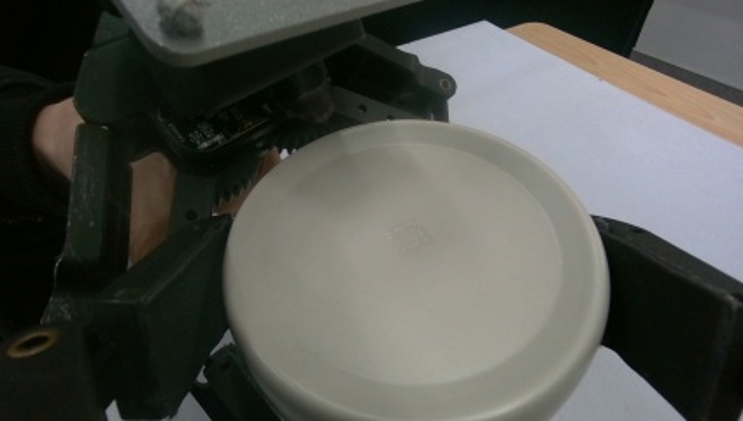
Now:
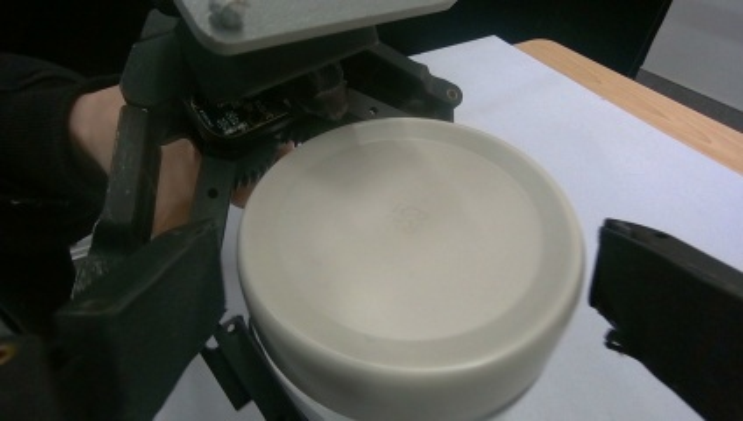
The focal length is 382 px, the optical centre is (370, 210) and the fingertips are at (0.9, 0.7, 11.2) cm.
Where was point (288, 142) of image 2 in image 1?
[271, 149]
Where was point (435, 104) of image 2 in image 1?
[427, 96]
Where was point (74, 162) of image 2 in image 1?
[43, 177]
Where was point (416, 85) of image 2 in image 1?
[406, 77]
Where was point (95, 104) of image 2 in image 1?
[60, 116]
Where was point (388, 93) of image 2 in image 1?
[376, 88]
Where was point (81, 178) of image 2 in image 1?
[51, 193]
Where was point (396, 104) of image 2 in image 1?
[386, 99]
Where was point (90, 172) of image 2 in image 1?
[60, 187]
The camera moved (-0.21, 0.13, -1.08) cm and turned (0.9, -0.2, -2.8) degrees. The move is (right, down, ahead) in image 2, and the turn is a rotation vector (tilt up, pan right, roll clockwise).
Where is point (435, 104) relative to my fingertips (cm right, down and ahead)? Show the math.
In image 1: (427, 96)
Lens distortion: small
Corrected for the turn = (427, 96) rotated by (-0.9, 0.2, 2.8) degrees = (433, 105)
Shift in x = 433 − 435 = -2 px, too small to triangulate
Estimated depth ≈ 14.9 cm
Right of the camera = (x − centre x) × depth / focal length = (435 − 370) × 14.9 / 382 = 2.5 cm
Down from the camera = (y − centre y) × depth / focal length = (104 − 210) × 14.9 / 382 = -4.1 cm
Offset = (right, down, depth) − fingertips = (2.5, -4.1, 14.9) − (0.9, 0.7, 11.2) = (1.6, -4.8, 3.7) cm
Between the fingers? no
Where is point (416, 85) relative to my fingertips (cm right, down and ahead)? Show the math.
In image 1: (406, 77)
Lens distortion: small
Corrected for the turn = (406, 77) rotated by (-0.9, 0.2, 2.8) degrees = (413, 86)
Shift in x = 413 − 416 = -3 px, too small to triangulate
Estimated depth ≈ 14.3 cm
Right of the camera = (x − centre x) × depth / focal length = (416 − 370) × 14.3 / 382 = 1.7 cm
Down from the camera = (y − centre y) × depth / focal length = (85 − 210) × 14.3 / 382 = -4.7 cm
Offset = (right, down, depth) − fingertips = (1.7, -4.7, 14.3) − (0.9, 0.7, 11.2) = (0.8, -5.4, 3.1) cm
Between the fingers? no
